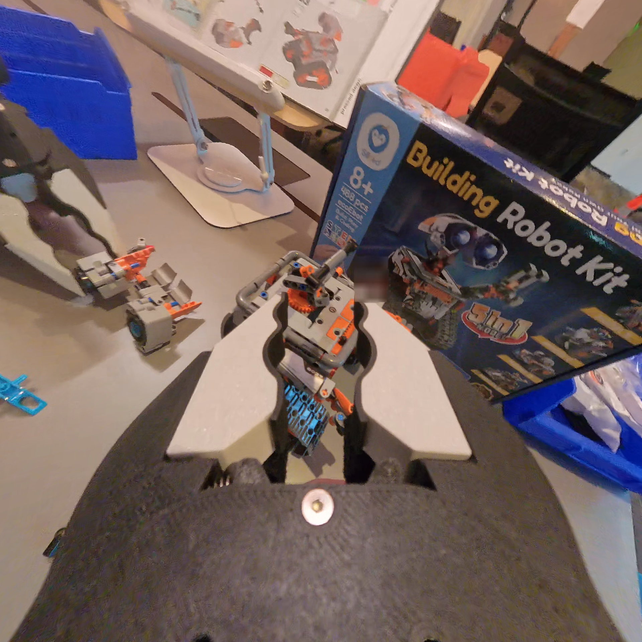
Measured from the camera, the farther of the surface at (210, 399) and the surface at (128, 323) is the surface at (128, 323).
From where the picture was taken, the surface at (167, 341) is about 27.5 cm away.
Taking depth into account, the surface at (122, 303) and the surface at (623, 595) are 59.9 cm apart.
Judging by eye, the surface at (623, 595) is 27.0 cm from the camera.
Looking through the camera, the surface at (409, 370) is about 8.5 cm away.
The distance separating the surface at (409, 370) and the surface at (167, 341) is roughly 26.5 cm.
distance from the surface at (210, 399) to the surface at (325, 138) is roughly 292.4 cm
